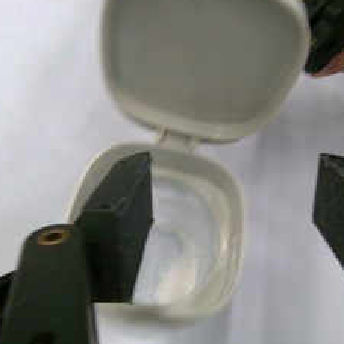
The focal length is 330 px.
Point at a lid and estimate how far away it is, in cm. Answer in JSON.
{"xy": [206, 59], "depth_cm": 12.6}
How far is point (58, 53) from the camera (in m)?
0.29
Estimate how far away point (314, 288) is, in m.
0.24
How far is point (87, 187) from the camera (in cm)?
13.4
